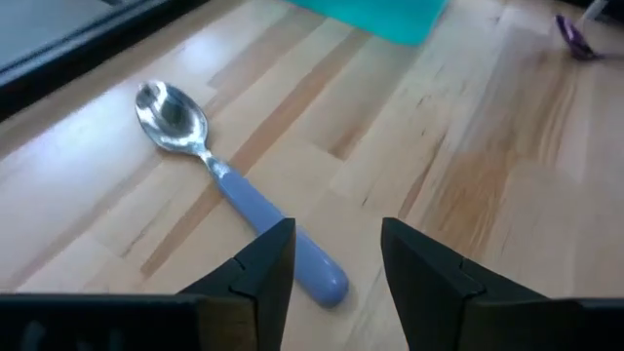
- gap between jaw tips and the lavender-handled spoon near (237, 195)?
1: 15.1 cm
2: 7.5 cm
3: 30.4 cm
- 2
